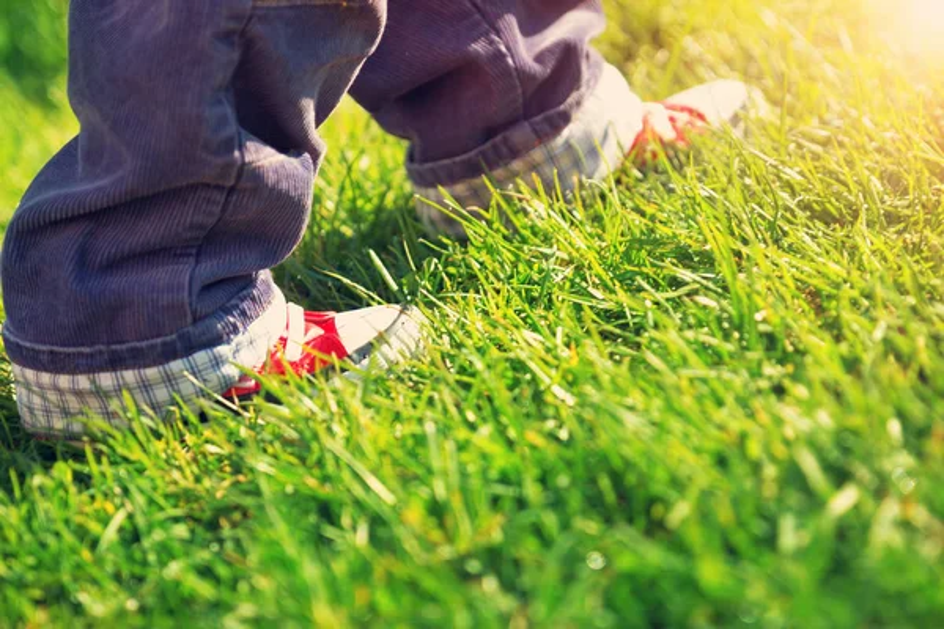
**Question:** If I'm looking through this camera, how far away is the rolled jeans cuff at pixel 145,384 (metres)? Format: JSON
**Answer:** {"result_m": 0.594}

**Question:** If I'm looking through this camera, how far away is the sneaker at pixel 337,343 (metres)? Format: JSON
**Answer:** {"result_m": 0.621}

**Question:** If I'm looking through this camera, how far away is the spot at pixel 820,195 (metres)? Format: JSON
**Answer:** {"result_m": 0.643}

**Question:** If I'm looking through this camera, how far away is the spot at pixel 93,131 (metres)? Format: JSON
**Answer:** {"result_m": 0.588}

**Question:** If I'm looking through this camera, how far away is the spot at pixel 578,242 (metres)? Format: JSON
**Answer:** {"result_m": 0.626}

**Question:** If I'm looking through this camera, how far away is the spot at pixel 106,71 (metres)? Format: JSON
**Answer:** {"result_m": 0.578}

